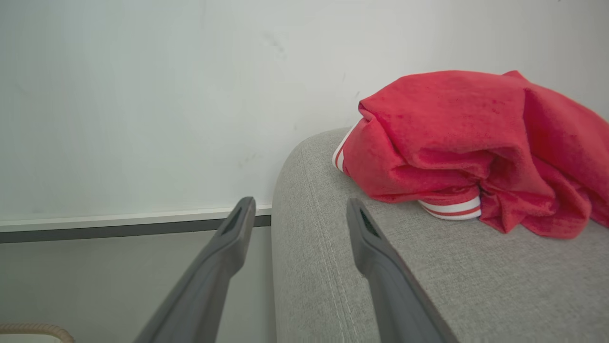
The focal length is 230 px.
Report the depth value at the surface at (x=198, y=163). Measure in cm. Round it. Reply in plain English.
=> The surface at (x=198, y=163) lies at roughly 49 centimetres from the camera.
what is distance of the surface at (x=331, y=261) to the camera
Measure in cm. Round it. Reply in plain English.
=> The range from the camera to the surface at (x=331, y=261) is 18 centimetres.
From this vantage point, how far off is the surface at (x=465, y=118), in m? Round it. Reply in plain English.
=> The surface at (x=465, y=118) lies at roughly 0.14 metres from the camera.
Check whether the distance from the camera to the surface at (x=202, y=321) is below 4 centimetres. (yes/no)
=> No
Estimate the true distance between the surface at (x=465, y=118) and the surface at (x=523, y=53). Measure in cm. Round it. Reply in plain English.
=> A string stretched from the surface at (x=465, y=118) to the surface at (x=523, y=53) would measure 51 centimetres.
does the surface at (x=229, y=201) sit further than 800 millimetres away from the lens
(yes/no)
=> No
